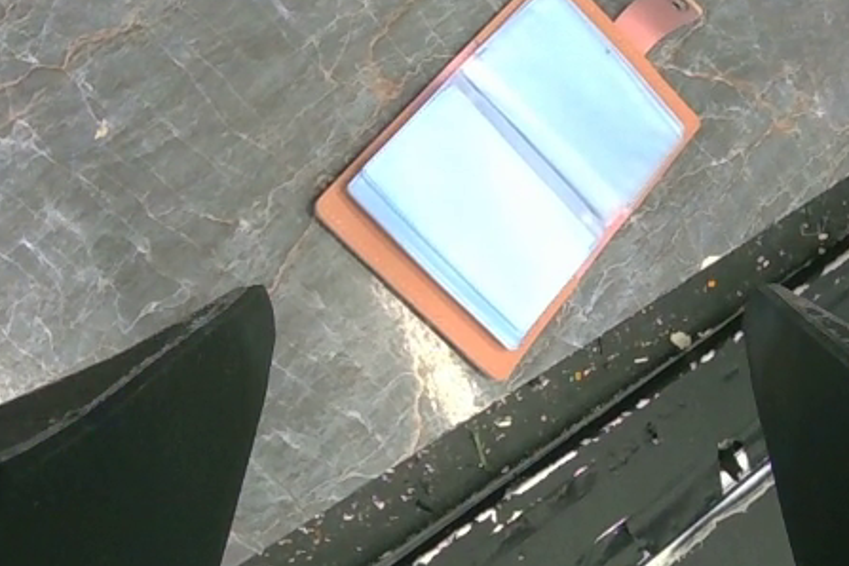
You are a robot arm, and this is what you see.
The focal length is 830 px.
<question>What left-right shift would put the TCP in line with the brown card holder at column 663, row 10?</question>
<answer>Right by 6.8 centimeters.</answer>
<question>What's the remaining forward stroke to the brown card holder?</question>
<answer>22.1 centimeters.</answer>
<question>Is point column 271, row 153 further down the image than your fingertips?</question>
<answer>No.</answer>
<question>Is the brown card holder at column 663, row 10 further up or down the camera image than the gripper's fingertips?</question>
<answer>Up.</answer>
